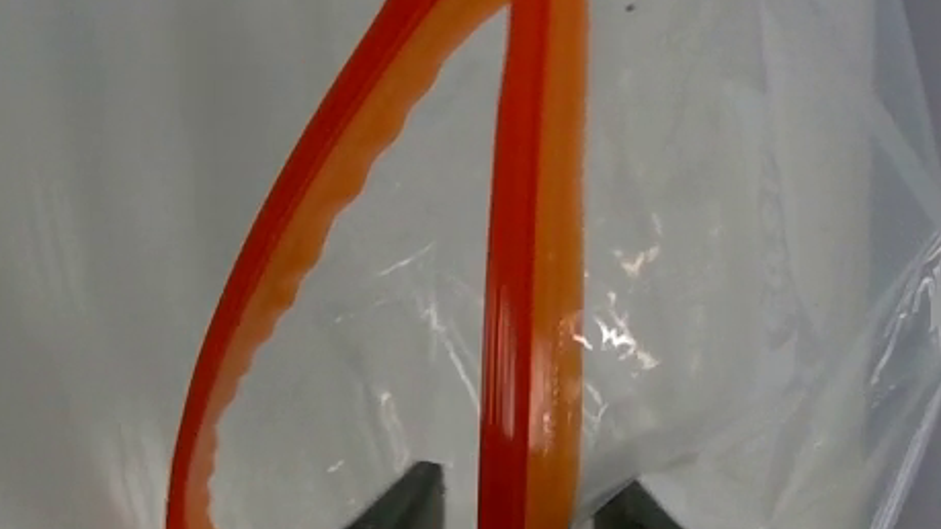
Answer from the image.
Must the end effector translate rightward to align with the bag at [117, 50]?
Nope

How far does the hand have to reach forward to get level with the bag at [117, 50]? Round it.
Estimated 0.08 m.

